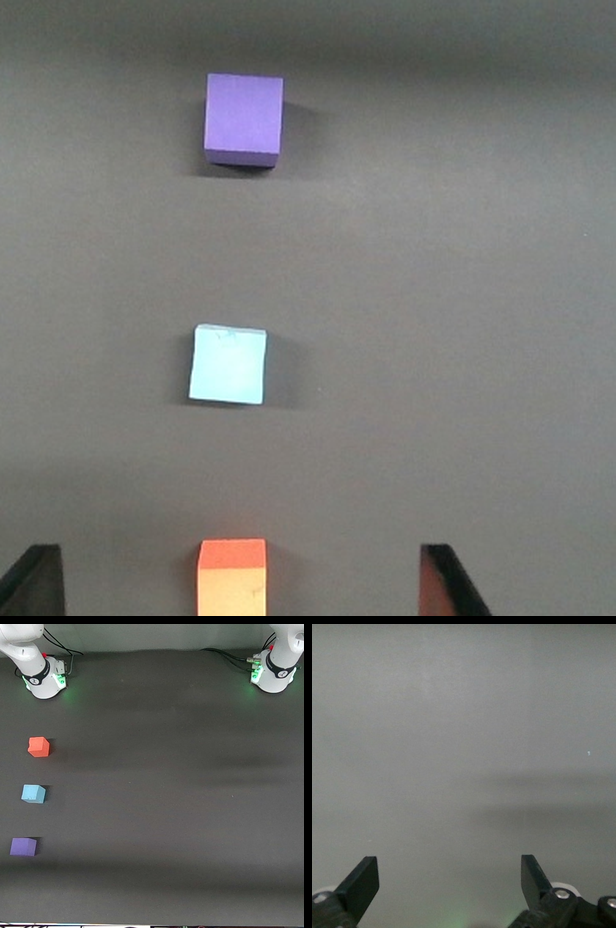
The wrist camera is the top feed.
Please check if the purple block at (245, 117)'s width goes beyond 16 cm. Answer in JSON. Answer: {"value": false}
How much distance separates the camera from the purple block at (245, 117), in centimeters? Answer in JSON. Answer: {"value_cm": 49.8}
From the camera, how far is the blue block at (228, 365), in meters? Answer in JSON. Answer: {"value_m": 0.533}
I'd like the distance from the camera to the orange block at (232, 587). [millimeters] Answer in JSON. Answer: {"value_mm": 540}
